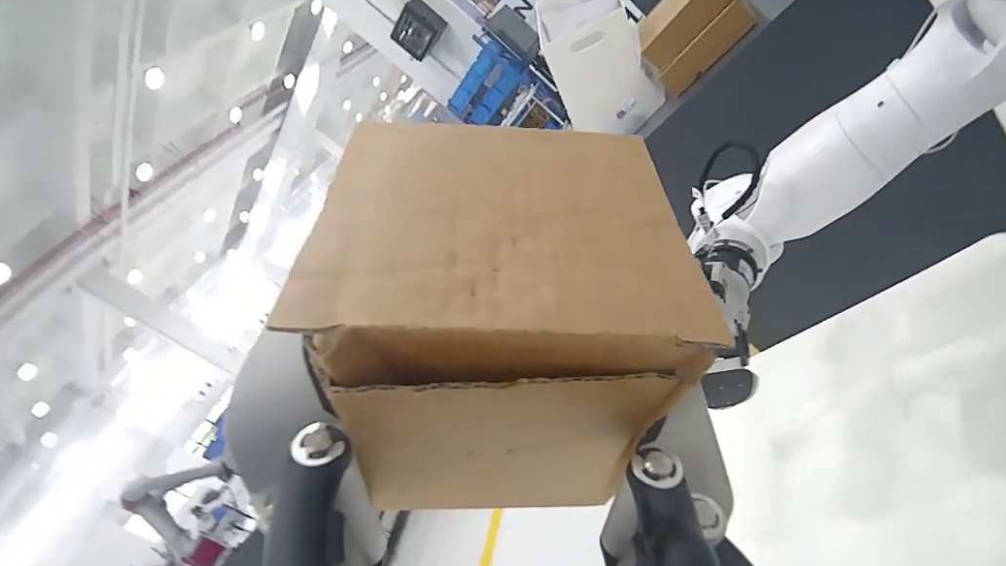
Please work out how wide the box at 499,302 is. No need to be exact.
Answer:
approx. 82 mm
